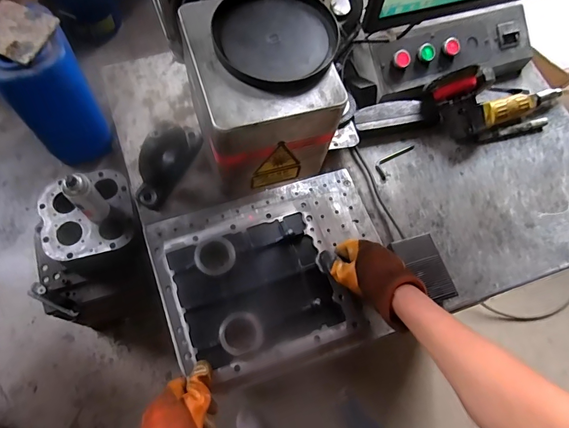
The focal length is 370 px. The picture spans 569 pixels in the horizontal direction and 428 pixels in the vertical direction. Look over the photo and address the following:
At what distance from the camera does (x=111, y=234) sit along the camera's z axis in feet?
2.945

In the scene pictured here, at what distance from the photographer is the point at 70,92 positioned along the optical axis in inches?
46.47

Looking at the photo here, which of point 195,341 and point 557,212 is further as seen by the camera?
point 557,212

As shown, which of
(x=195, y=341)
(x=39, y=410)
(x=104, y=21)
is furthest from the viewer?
(x=104, y=21)

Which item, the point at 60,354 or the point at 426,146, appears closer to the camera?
the point at 426,146

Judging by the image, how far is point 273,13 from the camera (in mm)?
295

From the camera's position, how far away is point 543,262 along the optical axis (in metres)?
0.621

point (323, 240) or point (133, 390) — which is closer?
point (323, 240)

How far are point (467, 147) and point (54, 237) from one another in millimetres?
902

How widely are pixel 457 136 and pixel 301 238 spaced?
341 mm

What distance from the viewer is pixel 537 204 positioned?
0.670 meters

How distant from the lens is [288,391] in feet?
3.672

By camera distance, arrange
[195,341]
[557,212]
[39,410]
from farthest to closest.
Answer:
[39,410] → [557,212] → [195,341]

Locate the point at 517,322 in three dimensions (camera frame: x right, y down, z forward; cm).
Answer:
(79.7, 38.1, 131.4)

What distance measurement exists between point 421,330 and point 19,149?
1.640m

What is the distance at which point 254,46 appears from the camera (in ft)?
0.929

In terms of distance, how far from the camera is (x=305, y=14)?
298mm

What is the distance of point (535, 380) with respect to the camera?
13.18 inches

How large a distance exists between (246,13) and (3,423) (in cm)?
135.4

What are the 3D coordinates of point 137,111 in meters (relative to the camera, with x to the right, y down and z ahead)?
(-0.257, -0.174, 0.648)

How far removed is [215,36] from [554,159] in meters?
0.683

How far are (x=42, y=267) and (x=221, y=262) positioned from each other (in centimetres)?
73.1

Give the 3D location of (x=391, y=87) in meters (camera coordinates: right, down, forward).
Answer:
(0.181, -0.213, 0.684)
